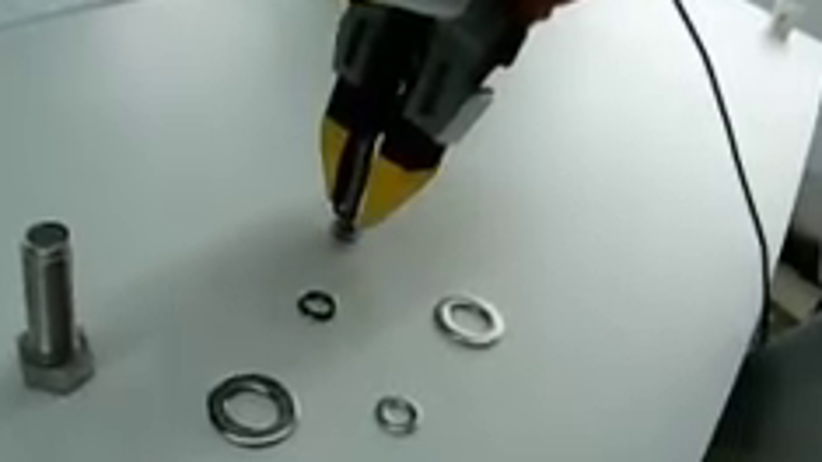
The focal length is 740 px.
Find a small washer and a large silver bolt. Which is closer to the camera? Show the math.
Small washer: pixel (239, 386), depth ≈ 29.6 cm
Large silver bolt: pixel (50, 351), depth ≈ 26.7 cm
Comparison: 26.7 < 29.6
Answer: large silver bolt
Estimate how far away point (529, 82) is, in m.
0.645
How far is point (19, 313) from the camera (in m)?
0.304
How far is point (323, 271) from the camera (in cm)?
36.7
